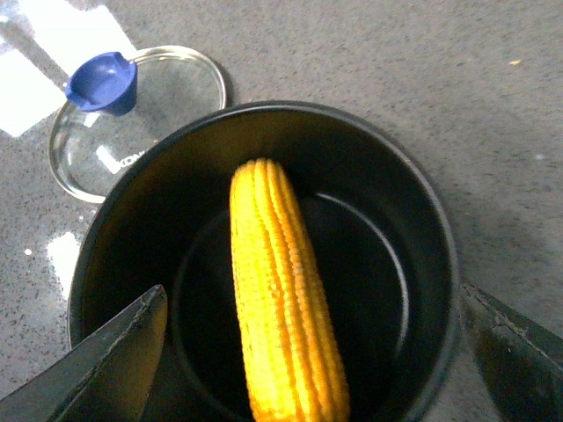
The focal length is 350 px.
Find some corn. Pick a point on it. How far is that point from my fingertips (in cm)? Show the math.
Where the fingertips would meet: at (309, 293), depth ≈ 10.0 cm
Corn: at (296, 378), depth ≈ 16.1 cm
Ahead = object depth - fingertip depth = 16.1 - 10.0 = 6.1 cm
Right of the fingertips ≈ -0.1 cm
Down from the fingertips ≈ 5.3 cm
Distance = √(ahead² + right² + down²) = √(6.1² + (-0.1)² + 5.3²) = 8.1 cm
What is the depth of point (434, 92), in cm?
27.4
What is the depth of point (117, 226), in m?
0.191
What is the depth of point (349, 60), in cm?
30.3
